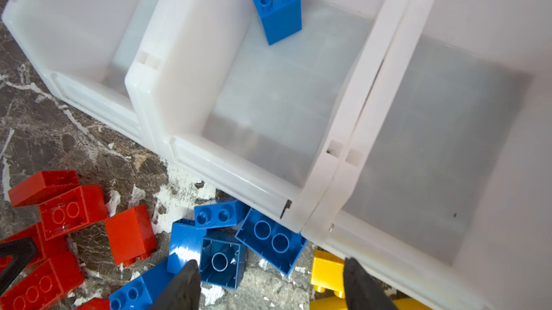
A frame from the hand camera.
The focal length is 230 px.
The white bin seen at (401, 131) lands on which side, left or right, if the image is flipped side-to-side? left
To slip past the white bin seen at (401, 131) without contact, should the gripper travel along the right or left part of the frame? left
